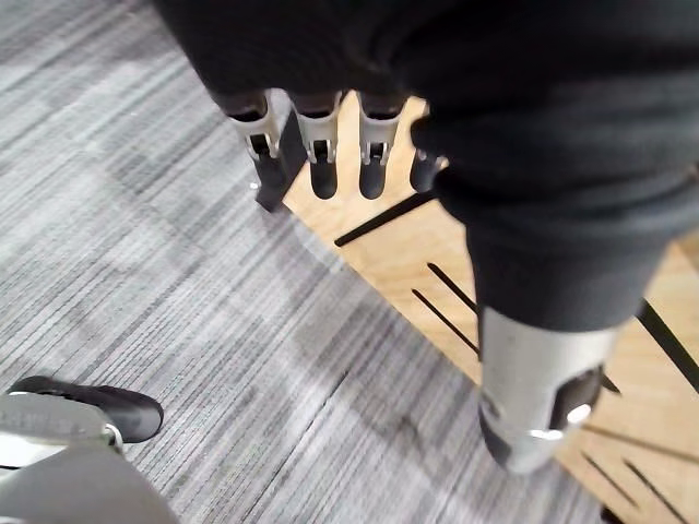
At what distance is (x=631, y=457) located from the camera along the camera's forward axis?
469 millimetres

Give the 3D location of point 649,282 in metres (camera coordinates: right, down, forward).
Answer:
(0.058, 0.002, 0.066)

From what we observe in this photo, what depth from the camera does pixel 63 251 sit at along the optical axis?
0.51m

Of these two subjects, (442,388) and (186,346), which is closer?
(186,346)

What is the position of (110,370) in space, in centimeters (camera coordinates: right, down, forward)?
(-38.1, 15.2, 50.5)

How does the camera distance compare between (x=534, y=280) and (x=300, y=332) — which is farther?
(x=300, y=332)

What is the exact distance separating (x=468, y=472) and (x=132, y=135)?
0.92 m

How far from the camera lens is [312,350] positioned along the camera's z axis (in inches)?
24.68

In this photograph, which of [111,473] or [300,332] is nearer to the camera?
[111,473]

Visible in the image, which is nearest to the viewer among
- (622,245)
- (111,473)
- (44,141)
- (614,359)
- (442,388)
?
(622,245)

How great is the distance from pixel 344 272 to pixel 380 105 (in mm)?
558

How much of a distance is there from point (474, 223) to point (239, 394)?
0.59 m

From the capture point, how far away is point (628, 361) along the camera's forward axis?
1.064 feet

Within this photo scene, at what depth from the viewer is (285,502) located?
22.42 inches

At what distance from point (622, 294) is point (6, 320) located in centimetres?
69.1

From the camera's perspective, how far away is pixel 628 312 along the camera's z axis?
0.07m

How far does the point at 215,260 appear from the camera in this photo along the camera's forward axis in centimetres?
58.7

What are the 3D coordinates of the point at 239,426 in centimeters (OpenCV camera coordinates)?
(-20.3, 26.3, 56.0)

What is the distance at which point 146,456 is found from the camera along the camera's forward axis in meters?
0.51

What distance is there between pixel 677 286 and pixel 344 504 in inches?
24.15

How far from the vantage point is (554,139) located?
0.174ft

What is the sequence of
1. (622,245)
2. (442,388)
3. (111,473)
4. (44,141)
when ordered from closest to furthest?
(622,245), (111,473), (44,141), (442,388)

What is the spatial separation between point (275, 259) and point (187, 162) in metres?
0.23
